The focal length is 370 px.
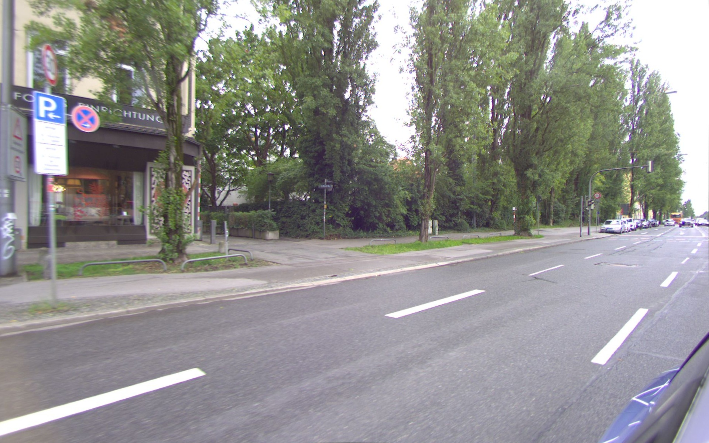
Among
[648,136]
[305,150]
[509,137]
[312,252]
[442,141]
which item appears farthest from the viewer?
[648,136]

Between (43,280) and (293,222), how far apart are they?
1592 centimetres

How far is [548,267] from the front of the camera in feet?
36.3

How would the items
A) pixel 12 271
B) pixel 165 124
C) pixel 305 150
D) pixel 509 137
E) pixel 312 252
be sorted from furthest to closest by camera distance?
pixel 509 137
pixel 305 150
pixel 312 252
pixel 165 124
pixel 12 271

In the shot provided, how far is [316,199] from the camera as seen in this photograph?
73.6ft

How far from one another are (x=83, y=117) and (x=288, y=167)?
1808 cm

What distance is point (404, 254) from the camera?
47.3 ft

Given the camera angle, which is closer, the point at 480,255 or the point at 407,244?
the point at 480,255

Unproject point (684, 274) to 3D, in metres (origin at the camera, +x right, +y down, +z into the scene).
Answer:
(8.37, 1.39, 9.19)

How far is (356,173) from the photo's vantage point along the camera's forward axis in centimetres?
2612

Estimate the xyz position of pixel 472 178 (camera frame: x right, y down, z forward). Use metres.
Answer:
(10.94, -3.33, 32.62)

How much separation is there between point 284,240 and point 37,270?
1103 centimetres

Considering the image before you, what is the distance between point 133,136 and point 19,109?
3.62 m

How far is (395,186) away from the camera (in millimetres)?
26761

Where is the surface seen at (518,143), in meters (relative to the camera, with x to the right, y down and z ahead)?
(11.20, -4.72, 24.38)

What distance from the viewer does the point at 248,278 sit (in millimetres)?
8792

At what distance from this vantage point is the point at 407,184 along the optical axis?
1179 inches

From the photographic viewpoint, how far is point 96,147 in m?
14.2

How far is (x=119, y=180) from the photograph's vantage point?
68.8 ft

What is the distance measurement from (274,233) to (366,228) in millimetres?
8266

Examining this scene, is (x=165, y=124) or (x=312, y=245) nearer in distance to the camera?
(x=165, y=124)

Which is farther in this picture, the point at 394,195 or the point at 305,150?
the point at 394,195

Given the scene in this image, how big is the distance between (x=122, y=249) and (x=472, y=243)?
1602 cm
